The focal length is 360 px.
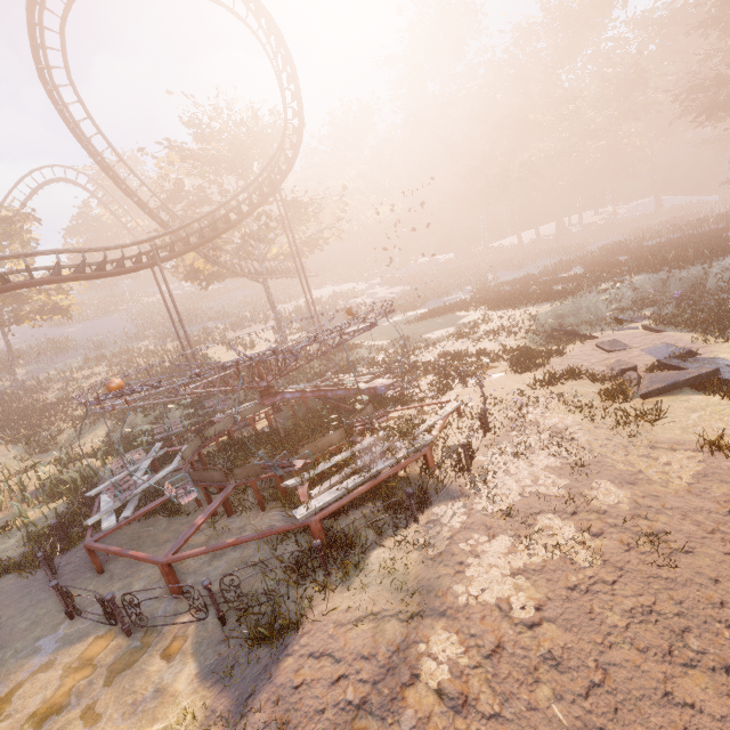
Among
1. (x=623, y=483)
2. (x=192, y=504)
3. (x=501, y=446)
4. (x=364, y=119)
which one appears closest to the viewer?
(x=623, y=483)

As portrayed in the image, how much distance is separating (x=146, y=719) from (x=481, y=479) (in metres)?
6.74

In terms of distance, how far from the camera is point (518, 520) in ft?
21.9

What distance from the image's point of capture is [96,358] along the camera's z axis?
39.0 m

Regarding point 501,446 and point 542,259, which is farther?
point 542,259

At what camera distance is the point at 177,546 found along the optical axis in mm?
7668

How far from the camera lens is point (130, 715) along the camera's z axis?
5348 mm

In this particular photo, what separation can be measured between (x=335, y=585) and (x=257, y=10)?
27.0m

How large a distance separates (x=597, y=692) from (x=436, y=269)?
2272 inches

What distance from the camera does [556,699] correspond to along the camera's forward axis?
4082 mm

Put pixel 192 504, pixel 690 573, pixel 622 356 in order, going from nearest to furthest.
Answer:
pixel 690 573, pixel 192 504, pixel 622 356

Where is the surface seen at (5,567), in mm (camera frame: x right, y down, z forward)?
(-10322, 5807, 10469)

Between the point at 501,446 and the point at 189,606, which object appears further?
the point at 501,446

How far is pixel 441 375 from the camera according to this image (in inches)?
638

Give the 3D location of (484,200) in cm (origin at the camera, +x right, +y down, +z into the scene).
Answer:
(1819, -2515, 5569)

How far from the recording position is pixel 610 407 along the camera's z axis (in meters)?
10.1

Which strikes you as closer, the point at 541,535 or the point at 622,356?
the point at 541,535

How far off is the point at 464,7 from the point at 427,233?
3190 cm

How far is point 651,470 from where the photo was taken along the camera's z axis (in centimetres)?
724

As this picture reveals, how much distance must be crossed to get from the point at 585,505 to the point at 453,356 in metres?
13.1

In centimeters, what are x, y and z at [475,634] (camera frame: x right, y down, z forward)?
(148, 363, 492)

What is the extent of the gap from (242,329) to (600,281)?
3453cm

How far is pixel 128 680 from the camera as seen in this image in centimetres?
596
